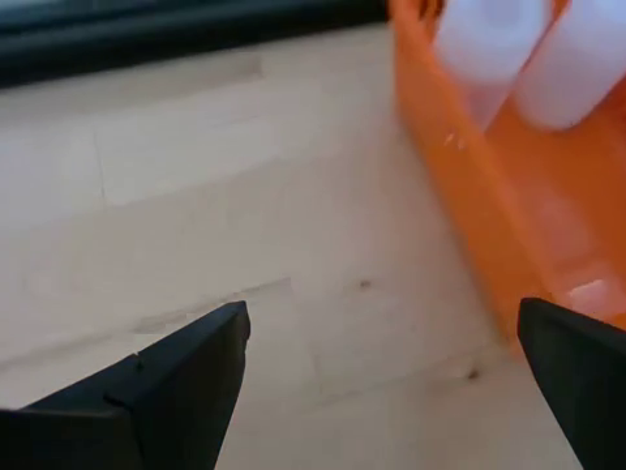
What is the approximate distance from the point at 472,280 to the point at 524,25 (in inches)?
3.70

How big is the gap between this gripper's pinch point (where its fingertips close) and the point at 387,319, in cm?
5.6

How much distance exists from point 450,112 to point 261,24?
0.11 metres

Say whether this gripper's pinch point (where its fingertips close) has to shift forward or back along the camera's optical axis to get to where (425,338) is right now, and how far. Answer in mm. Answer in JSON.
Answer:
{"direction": "forward", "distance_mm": 51}

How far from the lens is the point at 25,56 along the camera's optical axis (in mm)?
182

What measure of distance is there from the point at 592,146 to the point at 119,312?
21.3cm

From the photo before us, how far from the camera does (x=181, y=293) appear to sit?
164 mm

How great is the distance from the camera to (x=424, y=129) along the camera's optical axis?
16.7 centimetres

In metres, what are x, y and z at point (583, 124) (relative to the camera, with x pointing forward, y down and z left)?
(0.189, -0.052, -0.128)

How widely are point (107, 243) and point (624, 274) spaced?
0.689 feet

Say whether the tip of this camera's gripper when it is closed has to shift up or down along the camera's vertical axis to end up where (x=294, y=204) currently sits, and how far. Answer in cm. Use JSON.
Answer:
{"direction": "up", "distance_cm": 3.3}

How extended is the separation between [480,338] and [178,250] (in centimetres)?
12.4

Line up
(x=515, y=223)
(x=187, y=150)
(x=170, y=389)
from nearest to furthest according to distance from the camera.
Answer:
(x=170, y=389) → (x=515, y=223) → (x=187, y=150)

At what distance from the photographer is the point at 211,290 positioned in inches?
6.48

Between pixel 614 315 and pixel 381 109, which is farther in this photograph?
pixel 381 109

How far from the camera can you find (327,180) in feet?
0.61

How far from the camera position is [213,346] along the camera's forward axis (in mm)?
84

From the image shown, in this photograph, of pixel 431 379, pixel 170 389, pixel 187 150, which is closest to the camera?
pixel 170 389

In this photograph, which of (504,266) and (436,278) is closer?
(504,266)

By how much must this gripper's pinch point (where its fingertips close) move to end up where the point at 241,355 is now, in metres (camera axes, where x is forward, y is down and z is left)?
(-0.008, 0.008, 0.035)

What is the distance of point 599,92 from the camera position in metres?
0.16

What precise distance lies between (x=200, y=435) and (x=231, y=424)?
0.237ft

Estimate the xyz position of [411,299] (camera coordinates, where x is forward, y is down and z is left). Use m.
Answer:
(0.165, 0.026, -0.039)

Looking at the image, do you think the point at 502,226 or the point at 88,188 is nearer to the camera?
the point at 502,226

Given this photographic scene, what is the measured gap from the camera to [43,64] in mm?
186

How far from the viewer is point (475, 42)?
0.13 m

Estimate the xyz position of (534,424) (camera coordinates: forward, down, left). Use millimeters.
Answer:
(148, 70, -81)
